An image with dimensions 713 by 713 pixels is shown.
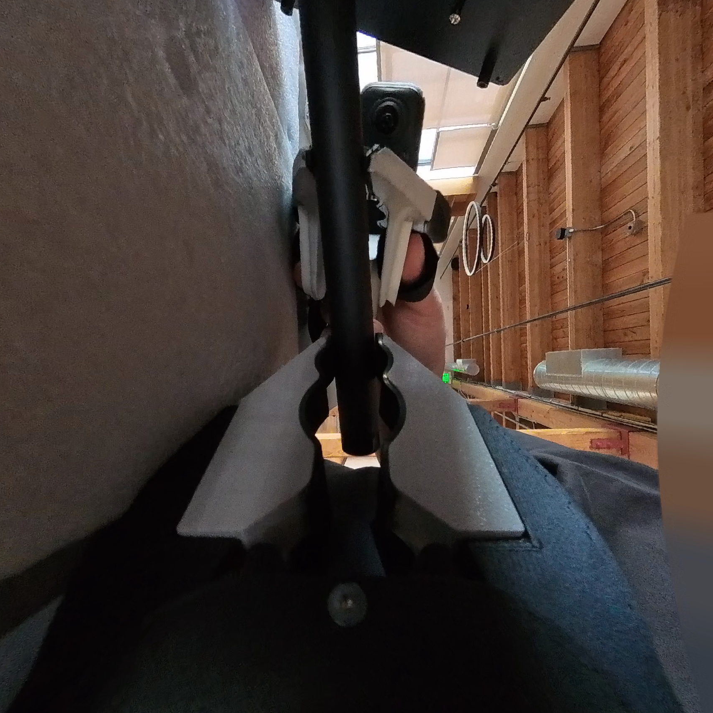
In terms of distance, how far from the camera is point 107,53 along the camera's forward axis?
0.224ft

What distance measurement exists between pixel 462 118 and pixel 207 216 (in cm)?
613.4

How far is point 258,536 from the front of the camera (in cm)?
6.3

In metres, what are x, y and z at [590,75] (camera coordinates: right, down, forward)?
(2.590, -3.107, 3.877)

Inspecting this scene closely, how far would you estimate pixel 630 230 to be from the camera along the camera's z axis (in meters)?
3.250

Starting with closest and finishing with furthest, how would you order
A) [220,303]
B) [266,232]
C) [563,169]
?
[220,303], [266,232], [563,169]

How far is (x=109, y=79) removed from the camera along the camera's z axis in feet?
0.224

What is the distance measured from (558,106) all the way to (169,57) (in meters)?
6.059

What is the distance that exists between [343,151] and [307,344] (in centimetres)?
13.0

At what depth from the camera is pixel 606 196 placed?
145.98 inches

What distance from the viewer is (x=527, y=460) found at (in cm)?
7.7

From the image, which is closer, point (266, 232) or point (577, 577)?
point (577, 577)

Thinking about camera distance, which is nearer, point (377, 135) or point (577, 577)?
point (577, 577)

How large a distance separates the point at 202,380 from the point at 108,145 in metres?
0.055

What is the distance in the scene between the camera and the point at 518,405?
475.2 centimetres

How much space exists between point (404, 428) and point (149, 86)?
3.94 inches

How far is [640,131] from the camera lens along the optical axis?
10.566 ft

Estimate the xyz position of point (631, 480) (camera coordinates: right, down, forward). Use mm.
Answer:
(222, 101, 268)

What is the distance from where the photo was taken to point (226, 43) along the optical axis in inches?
4.78

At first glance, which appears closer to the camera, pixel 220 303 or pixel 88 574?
pixel 88 574

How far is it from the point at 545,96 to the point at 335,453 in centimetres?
467.1

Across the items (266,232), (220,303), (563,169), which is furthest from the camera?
(563,169)

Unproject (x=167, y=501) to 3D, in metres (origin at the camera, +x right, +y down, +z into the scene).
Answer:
(-0.039, 0.030, 0.069)
